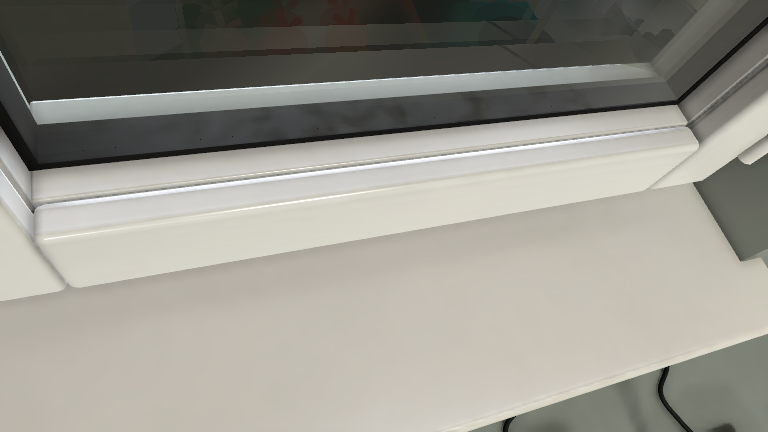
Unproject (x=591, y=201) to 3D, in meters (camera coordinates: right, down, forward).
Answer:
(0.175, -0.012, 0.442)

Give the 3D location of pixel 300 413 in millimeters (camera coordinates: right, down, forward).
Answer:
(-49, 117, 310)

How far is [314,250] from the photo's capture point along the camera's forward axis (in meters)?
0.361

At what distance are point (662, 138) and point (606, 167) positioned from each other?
4.8 centimetres

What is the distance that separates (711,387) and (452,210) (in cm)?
58.9

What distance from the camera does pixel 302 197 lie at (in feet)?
0.866

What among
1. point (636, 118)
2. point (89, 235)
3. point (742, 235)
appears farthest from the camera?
point (742, 235)

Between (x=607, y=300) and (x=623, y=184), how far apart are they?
9.0 centimetres

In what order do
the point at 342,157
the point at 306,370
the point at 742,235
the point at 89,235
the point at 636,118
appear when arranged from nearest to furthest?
1. the point at 89,235
2. the point at 342,157
3. the point at 306,370
4. the point at 636,118
5. the point at 742,235

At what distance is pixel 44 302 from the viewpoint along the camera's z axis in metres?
0.305

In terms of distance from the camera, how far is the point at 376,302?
1.161ft

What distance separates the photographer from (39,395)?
0.283m

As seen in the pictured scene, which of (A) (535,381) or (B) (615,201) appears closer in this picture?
(A) (535,381)

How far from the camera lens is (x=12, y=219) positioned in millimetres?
208

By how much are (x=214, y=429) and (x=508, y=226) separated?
250 millimetres

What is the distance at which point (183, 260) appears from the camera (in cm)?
28.0

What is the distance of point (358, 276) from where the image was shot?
0.360 metres

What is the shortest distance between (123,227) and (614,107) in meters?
0.300

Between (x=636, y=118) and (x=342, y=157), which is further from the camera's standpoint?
(x=636, y=118)

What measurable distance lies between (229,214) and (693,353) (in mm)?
355

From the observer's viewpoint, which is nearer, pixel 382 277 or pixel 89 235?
pixel 89 235

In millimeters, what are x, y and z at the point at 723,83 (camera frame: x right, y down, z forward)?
(218, -85, 337)

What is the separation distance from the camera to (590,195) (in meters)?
0.377
